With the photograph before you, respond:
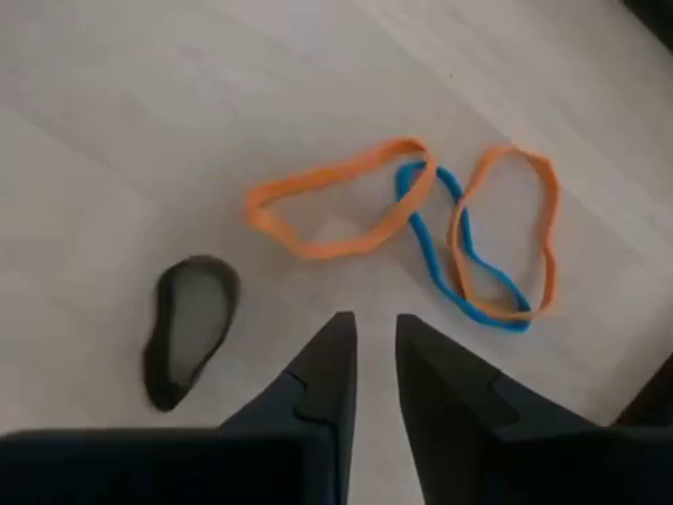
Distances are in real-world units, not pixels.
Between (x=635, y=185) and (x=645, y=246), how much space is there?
2.5 cm

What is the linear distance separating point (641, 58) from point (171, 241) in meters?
0.18

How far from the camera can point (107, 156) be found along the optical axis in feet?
0.51

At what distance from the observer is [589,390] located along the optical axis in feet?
0.62

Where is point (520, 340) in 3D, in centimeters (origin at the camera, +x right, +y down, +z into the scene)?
(7.4, 3.5, 18.3)

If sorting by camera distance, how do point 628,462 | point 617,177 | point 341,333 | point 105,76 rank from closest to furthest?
point 628,462
point 341,333
point 105,76
point 617,177

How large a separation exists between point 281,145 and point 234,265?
4.6 cm

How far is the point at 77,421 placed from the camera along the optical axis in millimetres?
169

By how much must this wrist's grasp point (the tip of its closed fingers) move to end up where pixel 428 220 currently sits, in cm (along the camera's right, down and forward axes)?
(2.4, -3.1, 6.1)

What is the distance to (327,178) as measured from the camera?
163 mm

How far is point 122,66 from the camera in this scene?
15.0 centimetres

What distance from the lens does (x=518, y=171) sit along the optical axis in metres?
0.17

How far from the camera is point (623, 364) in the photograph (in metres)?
0.19

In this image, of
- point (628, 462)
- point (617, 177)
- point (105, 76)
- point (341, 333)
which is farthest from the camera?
point (617, 177)

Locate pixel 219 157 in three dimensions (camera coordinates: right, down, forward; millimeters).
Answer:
(-41, -33, 158)

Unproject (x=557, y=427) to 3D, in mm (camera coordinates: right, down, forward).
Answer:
(29, 23, 59)

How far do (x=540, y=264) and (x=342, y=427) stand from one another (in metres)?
0.14

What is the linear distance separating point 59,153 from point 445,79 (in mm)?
135

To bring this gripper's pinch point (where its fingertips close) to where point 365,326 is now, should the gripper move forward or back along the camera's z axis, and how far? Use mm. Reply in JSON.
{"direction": "forward", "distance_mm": 66}

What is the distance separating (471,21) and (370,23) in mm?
36

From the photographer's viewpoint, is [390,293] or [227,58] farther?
[390,293]

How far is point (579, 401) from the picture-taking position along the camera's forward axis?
191 millimetres

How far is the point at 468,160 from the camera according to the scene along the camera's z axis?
16.8 cm

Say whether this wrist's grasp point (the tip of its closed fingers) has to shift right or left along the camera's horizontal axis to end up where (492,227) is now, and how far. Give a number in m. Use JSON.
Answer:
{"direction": "right", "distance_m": 0.049}

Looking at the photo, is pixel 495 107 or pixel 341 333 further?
pixel 495 107

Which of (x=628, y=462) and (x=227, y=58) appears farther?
(x=227, y=58)

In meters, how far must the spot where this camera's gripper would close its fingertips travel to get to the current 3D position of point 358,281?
0.06
